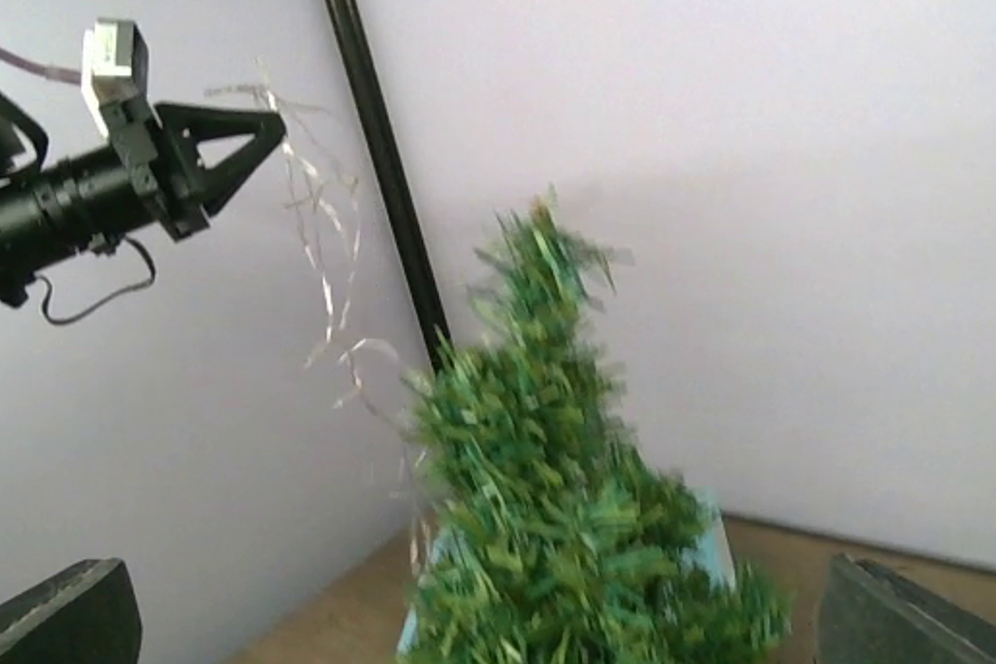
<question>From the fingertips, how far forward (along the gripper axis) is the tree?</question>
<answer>~0.127 m.</answer>
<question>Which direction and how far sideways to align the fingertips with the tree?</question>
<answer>Right 0.039 m.</answer>
